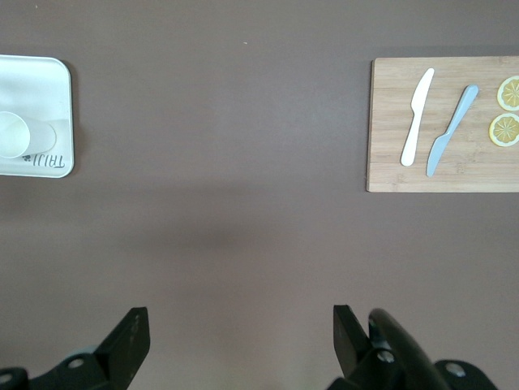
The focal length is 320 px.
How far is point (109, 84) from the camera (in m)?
0.58
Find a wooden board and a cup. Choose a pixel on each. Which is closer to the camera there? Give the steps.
Wooden board: at (473, 166), depth ≈ 57.4 cm
Cup: at (26, 136), depth ≈ 51.7 cm
Comparison: 51.7 < 57.4
Closer to the camera: cup
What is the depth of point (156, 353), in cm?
66.4
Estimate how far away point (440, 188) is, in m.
0.58
